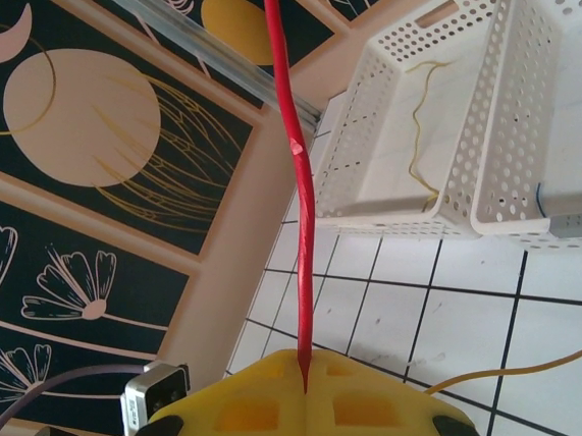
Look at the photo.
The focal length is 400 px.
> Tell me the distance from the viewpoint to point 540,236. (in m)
0.310 m
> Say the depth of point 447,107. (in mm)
540 mm
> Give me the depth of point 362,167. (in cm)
64.1 cm
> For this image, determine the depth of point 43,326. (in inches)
26.1 in
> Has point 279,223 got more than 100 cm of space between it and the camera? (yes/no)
no
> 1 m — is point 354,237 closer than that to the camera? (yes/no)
yes
